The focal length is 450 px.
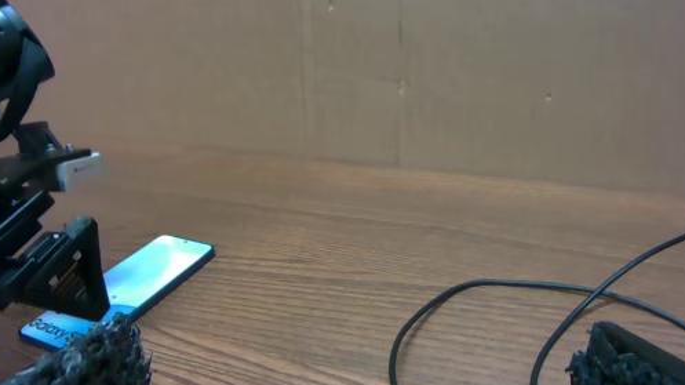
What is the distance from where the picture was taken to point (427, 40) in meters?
0.571

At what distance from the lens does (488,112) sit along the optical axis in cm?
57.8

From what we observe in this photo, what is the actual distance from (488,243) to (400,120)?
0.778 feet

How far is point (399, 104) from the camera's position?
2.029 ft

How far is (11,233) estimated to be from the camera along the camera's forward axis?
0.302 m

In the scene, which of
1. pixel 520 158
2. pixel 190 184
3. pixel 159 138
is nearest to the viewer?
pixel 520 158

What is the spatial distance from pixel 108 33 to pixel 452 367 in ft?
2.440

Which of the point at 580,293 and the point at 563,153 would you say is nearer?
the point at 580,293

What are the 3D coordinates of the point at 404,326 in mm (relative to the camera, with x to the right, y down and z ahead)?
(50, 106, 354)

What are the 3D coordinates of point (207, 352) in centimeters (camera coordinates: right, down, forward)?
(-10.3, 12.3, 35.4)

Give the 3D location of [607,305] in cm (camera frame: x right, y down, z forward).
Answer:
(22.5, 9.6, 36.7)

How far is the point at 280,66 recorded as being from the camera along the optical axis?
0.663m

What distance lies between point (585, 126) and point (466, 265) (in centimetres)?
26.6

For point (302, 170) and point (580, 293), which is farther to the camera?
point (302, 170)

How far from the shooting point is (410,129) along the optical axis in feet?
2.057

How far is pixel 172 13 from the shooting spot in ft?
2.273

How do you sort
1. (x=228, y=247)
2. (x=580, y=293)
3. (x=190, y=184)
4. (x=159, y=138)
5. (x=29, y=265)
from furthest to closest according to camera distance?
(x=159, y=138)
(x=190, y=184)
(x=228, y=247)
(x=580, y=293)
(x=29, y=265)

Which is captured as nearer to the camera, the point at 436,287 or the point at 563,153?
the point at 436,287

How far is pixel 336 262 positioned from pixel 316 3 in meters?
0.365

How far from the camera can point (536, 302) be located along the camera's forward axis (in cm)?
37.7

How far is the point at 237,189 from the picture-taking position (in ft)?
2.011

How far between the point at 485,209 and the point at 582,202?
4.80 inches

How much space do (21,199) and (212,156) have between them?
1.356 ft
